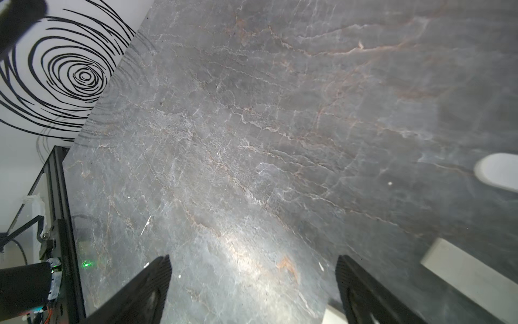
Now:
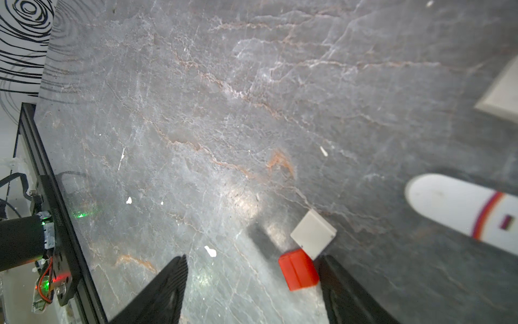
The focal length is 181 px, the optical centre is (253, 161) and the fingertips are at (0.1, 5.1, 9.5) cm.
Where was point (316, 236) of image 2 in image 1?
out of view
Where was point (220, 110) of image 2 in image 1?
[241, 210]
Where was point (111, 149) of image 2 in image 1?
[137, 213]
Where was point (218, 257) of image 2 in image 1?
out of view
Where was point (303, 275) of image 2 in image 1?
out of view
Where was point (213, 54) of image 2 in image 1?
[240, 165]
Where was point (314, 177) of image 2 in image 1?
[313, 286]
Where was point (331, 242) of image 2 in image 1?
out of view
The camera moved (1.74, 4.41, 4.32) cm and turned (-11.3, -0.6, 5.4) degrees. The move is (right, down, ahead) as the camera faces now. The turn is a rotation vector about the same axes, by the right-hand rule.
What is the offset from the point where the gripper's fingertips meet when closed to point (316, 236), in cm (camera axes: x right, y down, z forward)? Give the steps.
Match in image 1: out of view, so can't triangulate
Estimated depth: about 9.7 cm
Right of the camera: about 3.3 cm
Down from the camera: about 3.8 cm
Offset = (right, down, depth) - fingertips = (3.3, 3.8, 9.7) - (0.1, 5.1, 9.5) = (3.2, -1.3, 0.2) cm
If I closed now, would that point be between the fingertips? maybe
